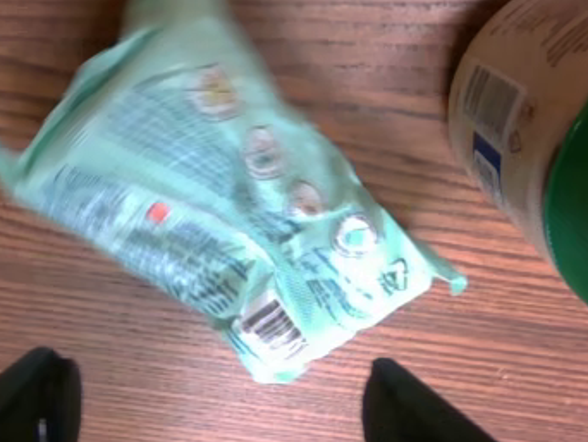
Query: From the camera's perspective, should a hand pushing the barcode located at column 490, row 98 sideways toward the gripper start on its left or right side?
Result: right
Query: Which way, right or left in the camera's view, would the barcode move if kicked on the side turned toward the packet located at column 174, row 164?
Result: right
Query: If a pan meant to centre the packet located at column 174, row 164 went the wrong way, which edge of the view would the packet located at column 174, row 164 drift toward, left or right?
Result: left
